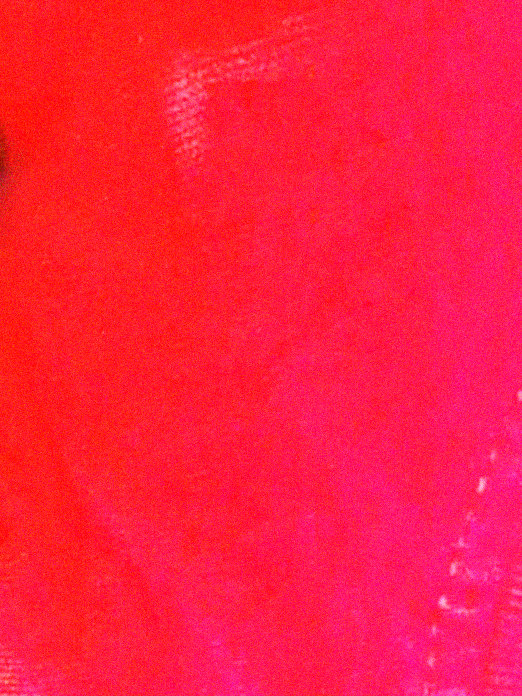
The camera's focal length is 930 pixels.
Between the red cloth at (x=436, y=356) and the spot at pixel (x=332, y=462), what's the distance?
1.6 centimetres.
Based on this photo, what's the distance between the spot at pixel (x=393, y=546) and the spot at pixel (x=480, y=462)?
1.3 centimetres.
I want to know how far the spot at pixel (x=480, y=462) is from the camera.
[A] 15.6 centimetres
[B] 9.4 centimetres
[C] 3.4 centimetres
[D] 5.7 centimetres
B
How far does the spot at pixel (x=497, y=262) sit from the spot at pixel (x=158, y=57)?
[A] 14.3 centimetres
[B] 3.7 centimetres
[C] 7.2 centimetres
B
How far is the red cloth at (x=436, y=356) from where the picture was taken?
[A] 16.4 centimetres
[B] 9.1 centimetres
B
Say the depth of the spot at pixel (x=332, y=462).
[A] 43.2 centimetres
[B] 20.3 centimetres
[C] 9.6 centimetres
C
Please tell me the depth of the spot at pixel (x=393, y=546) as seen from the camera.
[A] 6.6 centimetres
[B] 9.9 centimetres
B
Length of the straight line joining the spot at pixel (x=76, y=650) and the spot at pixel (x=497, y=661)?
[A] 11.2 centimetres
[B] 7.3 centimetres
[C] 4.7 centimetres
C
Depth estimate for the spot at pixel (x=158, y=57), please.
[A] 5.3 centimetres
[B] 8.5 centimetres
B
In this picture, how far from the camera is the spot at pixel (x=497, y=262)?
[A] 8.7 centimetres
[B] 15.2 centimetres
A
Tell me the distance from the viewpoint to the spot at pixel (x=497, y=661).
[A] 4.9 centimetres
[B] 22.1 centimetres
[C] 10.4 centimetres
C
